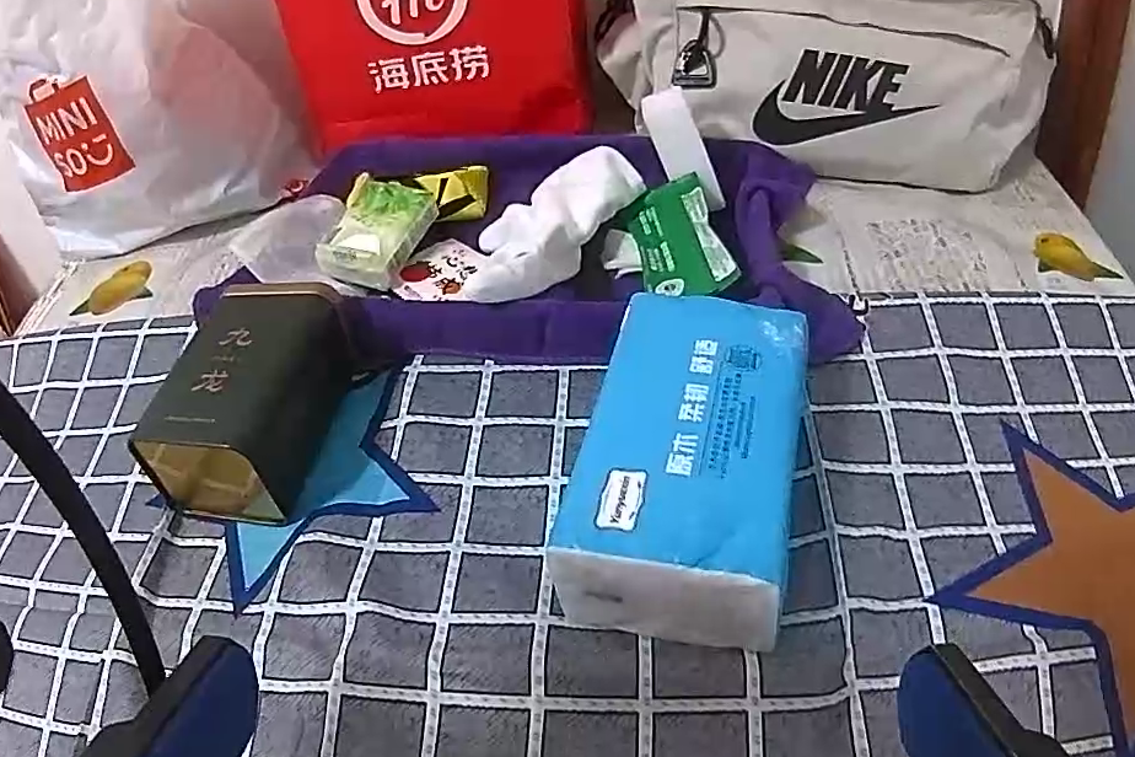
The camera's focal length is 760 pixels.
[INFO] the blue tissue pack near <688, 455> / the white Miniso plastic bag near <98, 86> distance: 19.6 in
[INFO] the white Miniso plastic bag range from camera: 17.1 in
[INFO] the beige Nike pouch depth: 18.9 in
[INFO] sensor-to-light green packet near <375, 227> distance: 18.1 in
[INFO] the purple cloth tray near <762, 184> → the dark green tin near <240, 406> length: 13.6 in
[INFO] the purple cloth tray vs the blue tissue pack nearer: The blue tissue pack
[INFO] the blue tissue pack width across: 3.4 in
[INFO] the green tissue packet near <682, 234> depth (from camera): 17.4 in
